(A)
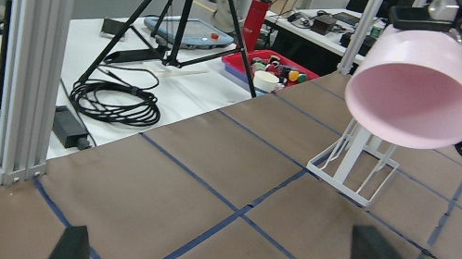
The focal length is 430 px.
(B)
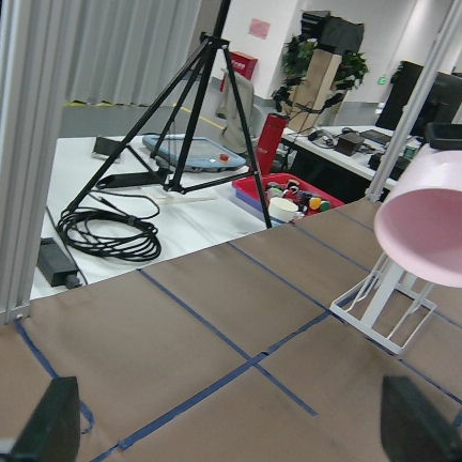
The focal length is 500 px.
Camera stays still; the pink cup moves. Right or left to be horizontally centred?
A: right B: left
B: left
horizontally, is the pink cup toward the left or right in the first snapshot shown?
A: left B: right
B: right
